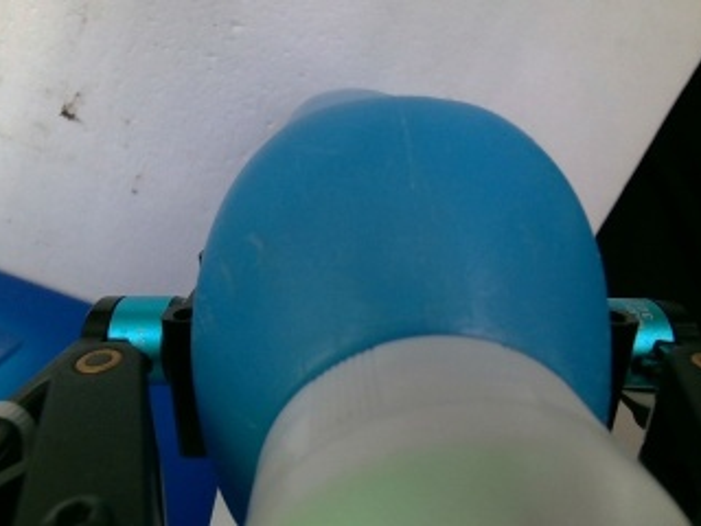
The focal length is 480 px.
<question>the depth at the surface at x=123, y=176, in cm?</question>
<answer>Approx. 21.7 cm.</answer>
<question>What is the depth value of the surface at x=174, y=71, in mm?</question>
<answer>Approx. 205 mm.</answer>
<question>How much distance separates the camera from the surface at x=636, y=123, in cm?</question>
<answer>Approx. 23.3 cm.</answer>
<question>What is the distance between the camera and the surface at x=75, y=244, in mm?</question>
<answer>Approx. 225 mm.</answer>
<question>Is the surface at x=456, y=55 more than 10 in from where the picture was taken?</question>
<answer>No.</answer>
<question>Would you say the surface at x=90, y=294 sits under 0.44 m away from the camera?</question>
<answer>Yes.</answer>
